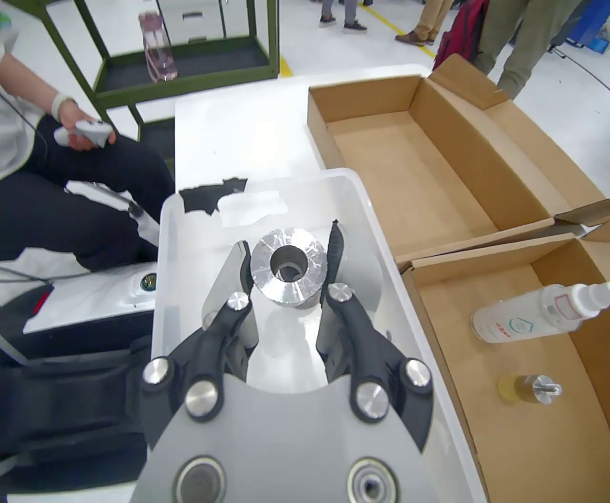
Q: the depth at the spot at pixel column 256, row 276? A rough figure will do. Reply in plain English.
A: The depth is 109 mm.
Q: How far away does the spot at pixel column 82, row 195 sit from the point where this was shot? A rough figure will do. Reply in plain English.
A: The camera is 491 mm from the spot at pixel column 82, row 195.
Q: If you measured straight from the spot at pixel column 82, row 195 to the spot at pixel column 157, row 107 with a ruler, what would you get? A rough figure will do. Reply in plain English.
A: Best guess: 1367 mm.
Q: Could you check which is nearer to the camera, the spot at pixel column 157, row 107 or the spot at pixel column 515, row 120? Reply in plain English.
A: Pretty sure it's the spot at pixel column 515, row 120.
Q: Which is closer to where the photo was taken from, the spot at pixel column 369, row 173 or the spot at pixel column 209, row 225? Reply in plain English.
A: That would be the spot at pixel column 209, row 225.
Q: Q: distance between the spot at pixel column 209, row 225 and the spot at pixel column 369, row 173? A rough figure will do. Reply in plain English.
A: Somewhere around 252 mm.
